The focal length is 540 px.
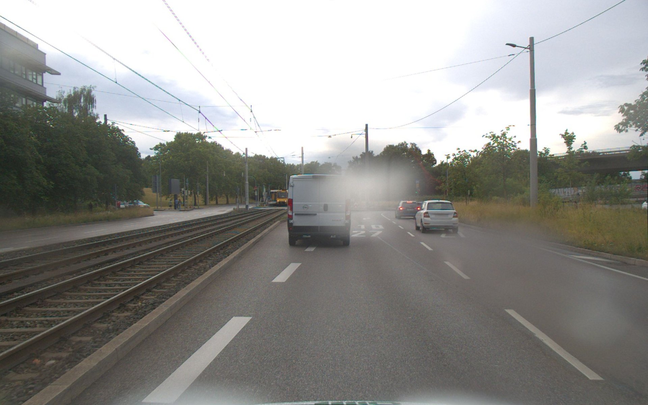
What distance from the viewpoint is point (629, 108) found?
2136 centimetres

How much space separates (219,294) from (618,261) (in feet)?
31.0

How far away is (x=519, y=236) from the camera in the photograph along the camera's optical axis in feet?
66.5

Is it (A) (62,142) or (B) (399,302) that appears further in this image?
(A) (62,142)

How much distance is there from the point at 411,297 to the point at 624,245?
30.0 ft

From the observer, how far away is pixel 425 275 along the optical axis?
1017 cm

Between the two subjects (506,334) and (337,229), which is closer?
(506,334)

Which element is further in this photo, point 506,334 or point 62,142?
point 62,142

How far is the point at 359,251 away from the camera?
1454 cm

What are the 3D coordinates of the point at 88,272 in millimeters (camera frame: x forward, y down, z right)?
(10636, 1358, -4706)

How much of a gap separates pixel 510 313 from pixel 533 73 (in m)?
32.2

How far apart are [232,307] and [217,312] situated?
35cm

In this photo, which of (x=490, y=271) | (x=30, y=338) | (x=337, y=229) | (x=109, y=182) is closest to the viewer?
(x=30, y=338)

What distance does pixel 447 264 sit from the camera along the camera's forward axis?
474 inches

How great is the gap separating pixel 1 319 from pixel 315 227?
10322 millimetres

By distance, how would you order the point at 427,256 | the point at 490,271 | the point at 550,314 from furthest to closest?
1. the point at 427,256
2. the point at 490,271
3. the point at 550,314

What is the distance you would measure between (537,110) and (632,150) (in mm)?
13064

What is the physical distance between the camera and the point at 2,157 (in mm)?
36566

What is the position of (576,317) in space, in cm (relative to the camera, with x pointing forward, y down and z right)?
(671, 139, 304)

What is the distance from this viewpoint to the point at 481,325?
635 cm

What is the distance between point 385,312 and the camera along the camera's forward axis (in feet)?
23.0

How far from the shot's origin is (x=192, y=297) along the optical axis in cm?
794

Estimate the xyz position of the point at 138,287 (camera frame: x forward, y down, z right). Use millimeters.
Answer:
(8926, 1369, -3131)
